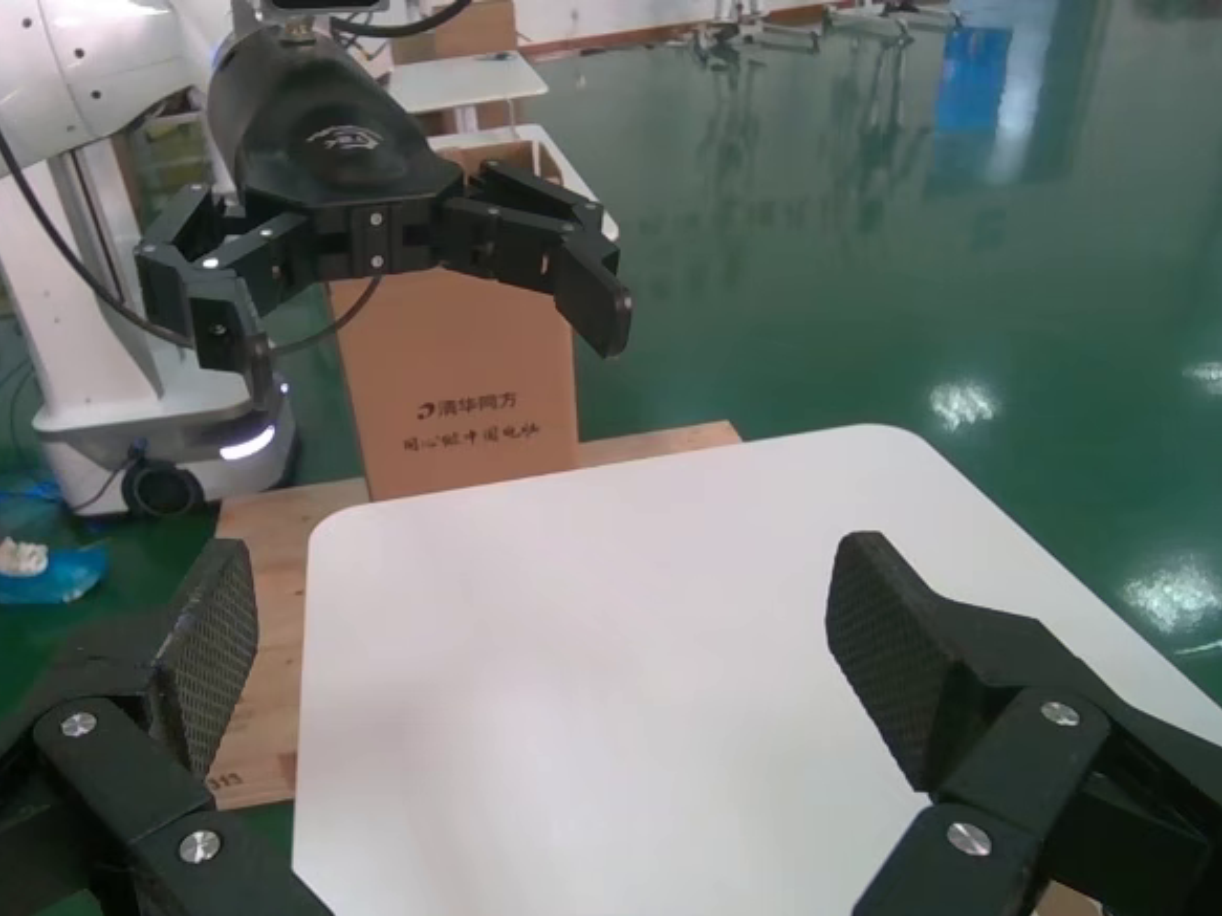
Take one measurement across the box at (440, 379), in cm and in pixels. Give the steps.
Actual span ~ 31.7 cm
Edges: (351, 394), (572, 358)
Apparent span = sqrt((572 - 351)**2 + (394 - 358)**2) = 224 px
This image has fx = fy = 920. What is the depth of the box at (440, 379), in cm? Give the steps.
Distance = focal length * actual span / apparent span = 920 * 31.7 / 224 = 130.2 cm
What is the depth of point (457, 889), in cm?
46.5
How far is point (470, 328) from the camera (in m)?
1.25
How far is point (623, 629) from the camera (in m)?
0.60
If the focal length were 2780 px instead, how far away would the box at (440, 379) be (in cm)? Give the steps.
Distance = focal length * actual span / apparent span = 2780 * 31.7 / 224 = 393.4 cm
